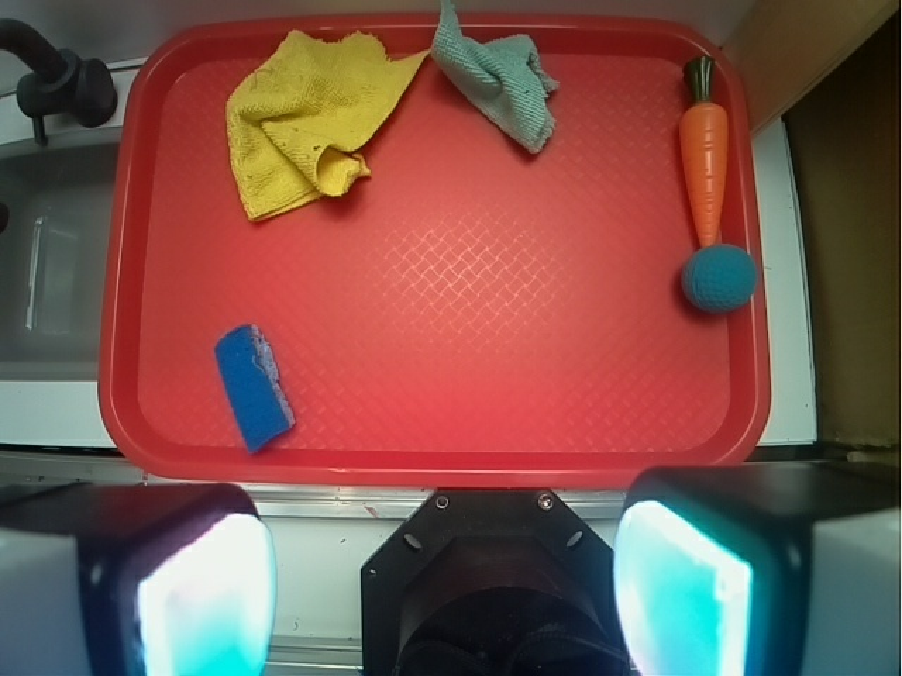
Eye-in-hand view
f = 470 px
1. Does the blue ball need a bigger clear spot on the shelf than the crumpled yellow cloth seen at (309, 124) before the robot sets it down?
No.
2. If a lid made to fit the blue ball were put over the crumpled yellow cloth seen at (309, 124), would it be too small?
Yes.
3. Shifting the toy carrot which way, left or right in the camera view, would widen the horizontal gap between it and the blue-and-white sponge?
Right.
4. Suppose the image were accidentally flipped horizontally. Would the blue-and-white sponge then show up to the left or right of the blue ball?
Right.
